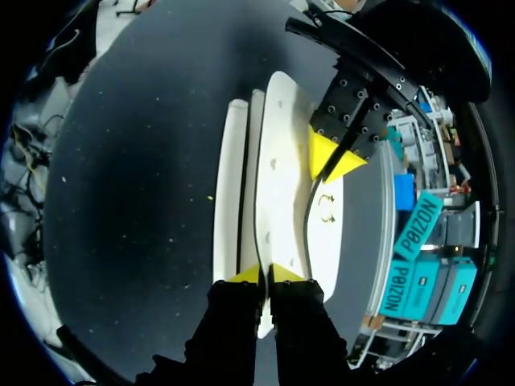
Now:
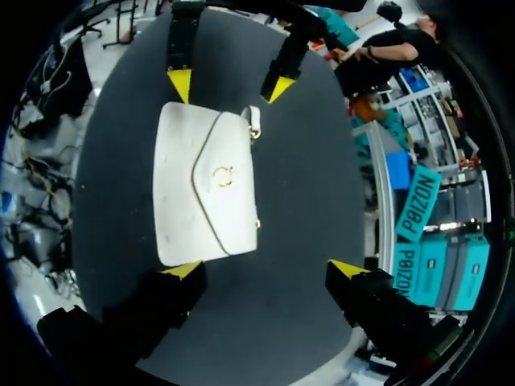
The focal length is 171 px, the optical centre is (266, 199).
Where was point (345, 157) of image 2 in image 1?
[374, 178]
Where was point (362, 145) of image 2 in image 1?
hidden
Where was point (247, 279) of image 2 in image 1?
hidden
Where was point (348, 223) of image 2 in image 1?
[371, 245]
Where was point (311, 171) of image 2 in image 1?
[357, 193]
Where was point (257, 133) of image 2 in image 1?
hidden
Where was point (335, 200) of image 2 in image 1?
[367, 223]
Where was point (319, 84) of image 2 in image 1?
hidden
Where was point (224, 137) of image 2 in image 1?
hidden
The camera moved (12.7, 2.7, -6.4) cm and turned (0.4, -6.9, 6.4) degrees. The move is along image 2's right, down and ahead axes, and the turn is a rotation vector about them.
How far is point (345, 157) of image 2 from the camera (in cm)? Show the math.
In image 1: (374, 178)
Lens distortion: too large to triangulate
Depth ≈ 45.3 cm
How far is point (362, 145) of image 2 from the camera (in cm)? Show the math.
In image 1: hidden, so can't triangulate
Depth ≈ 174.7 cm
